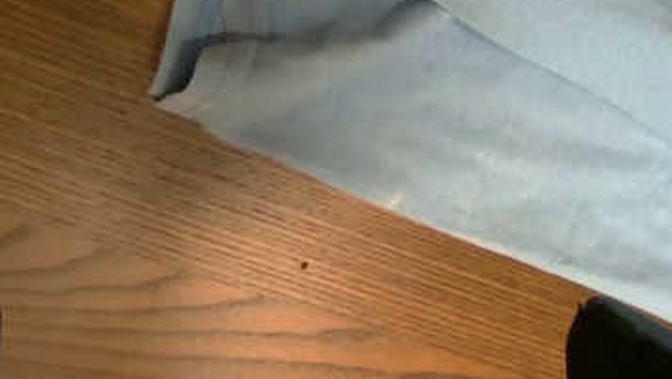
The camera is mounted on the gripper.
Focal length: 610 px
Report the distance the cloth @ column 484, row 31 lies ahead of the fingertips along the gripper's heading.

Approximately 11.6 centimeters

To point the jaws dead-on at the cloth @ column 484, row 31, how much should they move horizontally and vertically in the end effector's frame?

6.4 centimeters right, 0.6 centimeters up

